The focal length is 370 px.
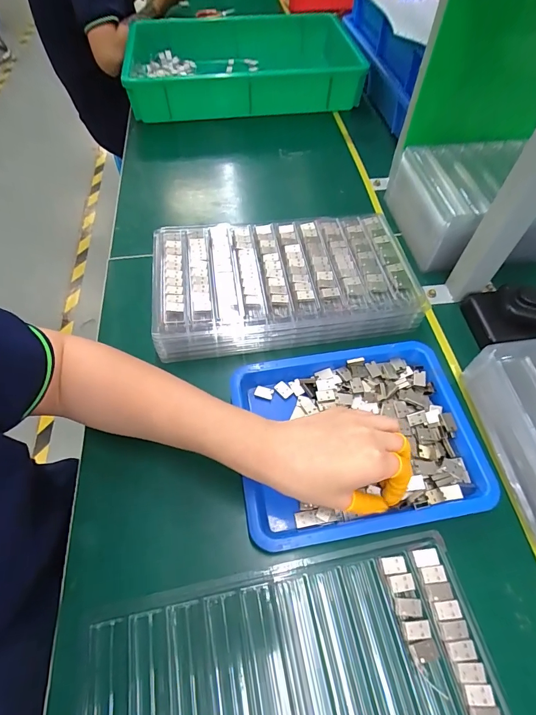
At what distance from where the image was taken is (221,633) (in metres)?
0.286

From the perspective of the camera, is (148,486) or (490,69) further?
(490,69)

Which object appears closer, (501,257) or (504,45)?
(501,257)

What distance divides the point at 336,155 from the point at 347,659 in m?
0.670

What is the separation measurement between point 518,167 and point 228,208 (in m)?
0.371

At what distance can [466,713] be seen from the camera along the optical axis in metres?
0.256

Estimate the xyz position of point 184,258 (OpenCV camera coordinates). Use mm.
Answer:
(-97, -115, 431)

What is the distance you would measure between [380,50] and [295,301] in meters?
0.562

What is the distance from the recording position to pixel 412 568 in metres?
0.302

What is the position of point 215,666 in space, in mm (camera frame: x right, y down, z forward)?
(-40, 233, 279)

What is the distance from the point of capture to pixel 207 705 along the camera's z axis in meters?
0.268

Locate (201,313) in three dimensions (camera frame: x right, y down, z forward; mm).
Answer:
(-70, -46, 387)

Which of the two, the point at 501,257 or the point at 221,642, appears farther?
the point at 501,257

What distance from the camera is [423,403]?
366 millimetres

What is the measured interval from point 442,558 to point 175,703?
0.752ft

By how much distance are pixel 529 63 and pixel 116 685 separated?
823 mm

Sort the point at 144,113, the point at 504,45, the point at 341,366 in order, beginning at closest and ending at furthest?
the point at 341,366 < the point at 504,45 < the point at 144,113

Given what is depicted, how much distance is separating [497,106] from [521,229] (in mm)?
331

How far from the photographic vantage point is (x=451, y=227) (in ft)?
1.418

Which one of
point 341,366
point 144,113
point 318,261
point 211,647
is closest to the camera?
point 211,647

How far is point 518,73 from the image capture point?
1.688ft

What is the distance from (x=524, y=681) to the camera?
0.982 feet

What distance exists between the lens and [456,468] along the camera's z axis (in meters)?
0.337
